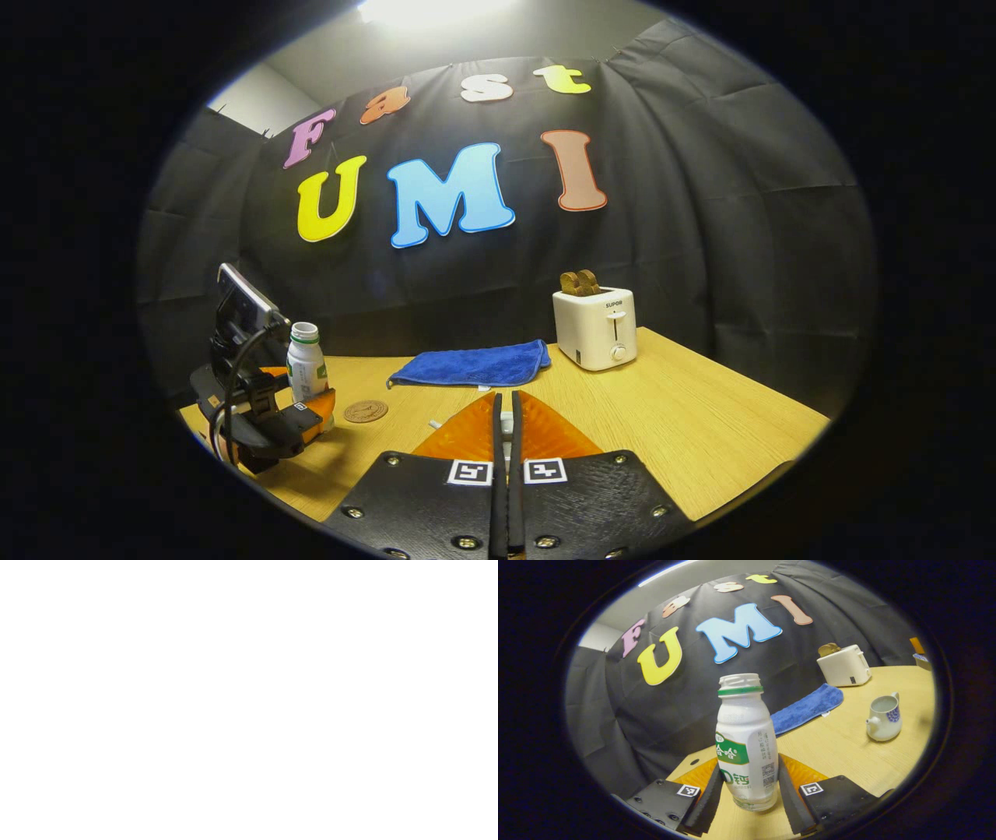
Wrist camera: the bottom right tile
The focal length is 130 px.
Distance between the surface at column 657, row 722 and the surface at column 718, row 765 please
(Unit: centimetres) ~69.8 centimetres.
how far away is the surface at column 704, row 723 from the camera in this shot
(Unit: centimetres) ~59.7 centimetres.
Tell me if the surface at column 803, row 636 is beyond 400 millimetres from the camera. Yep.
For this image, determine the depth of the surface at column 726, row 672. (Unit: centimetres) ~56.1 centimetres.
